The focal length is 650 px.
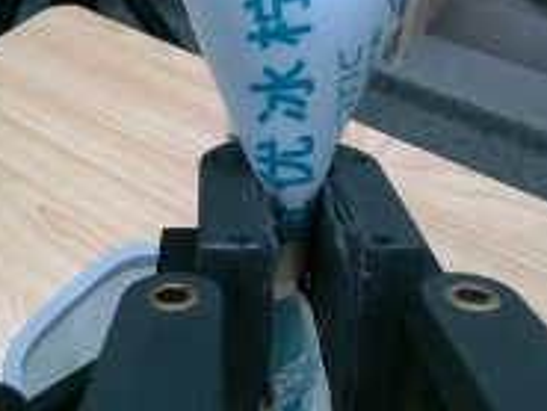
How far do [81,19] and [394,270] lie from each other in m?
0.501

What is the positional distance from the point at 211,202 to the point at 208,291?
1.8cm

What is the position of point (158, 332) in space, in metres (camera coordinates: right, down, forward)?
(-0.012, 0.013, 0.065)

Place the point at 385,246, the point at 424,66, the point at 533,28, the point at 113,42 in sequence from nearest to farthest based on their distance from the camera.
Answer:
the point at 385,246
the point at 113,42
the point at 424,66
the point at 533,28

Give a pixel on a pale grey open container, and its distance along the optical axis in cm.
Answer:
[60,332], 21.9 cm

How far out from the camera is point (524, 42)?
1.582 meters

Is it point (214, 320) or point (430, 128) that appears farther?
point (430, 128)

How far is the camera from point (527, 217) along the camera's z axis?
40.4 centimetres

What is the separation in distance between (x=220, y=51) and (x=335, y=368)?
0.144 feet

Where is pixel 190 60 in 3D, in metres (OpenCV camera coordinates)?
(-0.065, -0.113, 0.490)

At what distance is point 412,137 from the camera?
4.443 feet

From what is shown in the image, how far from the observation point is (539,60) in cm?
153.6

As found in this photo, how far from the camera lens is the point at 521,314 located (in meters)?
0.071

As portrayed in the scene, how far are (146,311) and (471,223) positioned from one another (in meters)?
0.355

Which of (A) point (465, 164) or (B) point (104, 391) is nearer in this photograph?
(B) point (104, 391)

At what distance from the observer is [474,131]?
54.13 inches

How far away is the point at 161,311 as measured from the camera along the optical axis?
0.222 ft

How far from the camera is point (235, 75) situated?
80 millimetres
